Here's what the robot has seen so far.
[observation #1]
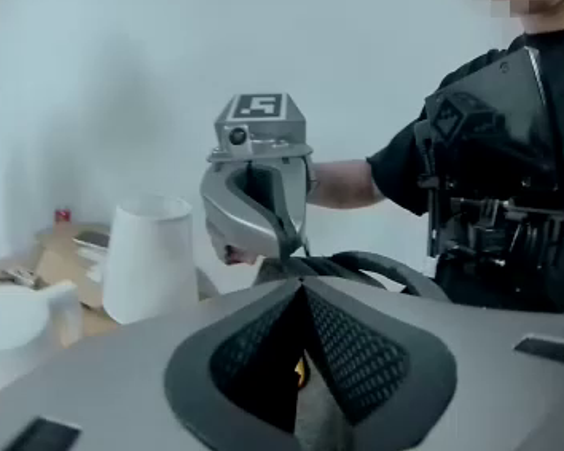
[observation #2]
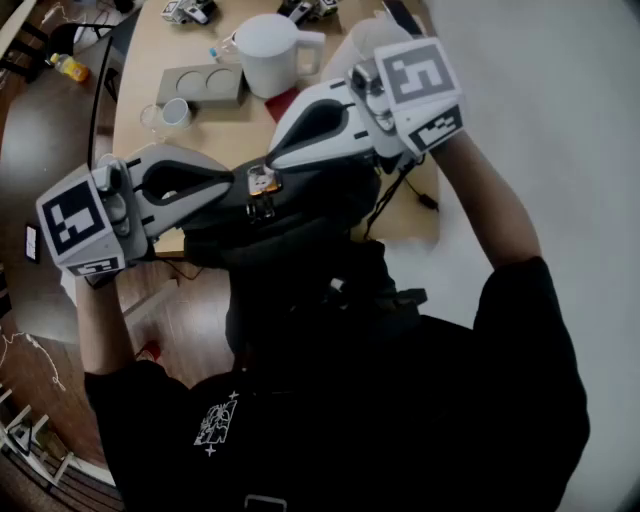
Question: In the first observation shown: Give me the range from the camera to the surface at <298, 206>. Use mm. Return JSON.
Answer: {"value_mm": 165}

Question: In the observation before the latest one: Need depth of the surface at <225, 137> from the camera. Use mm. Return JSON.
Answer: {"value_mm": 208}

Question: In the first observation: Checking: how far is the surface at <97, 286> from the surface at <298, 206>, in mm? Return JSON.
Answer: {"value_mm": 606}

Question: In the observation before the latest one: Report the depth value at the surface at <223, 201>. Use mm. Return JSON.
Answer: {"value_mm": 171}

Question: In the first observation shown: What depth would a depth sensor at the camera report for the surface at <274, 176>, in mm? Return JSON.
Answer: {"value_mm": 194}

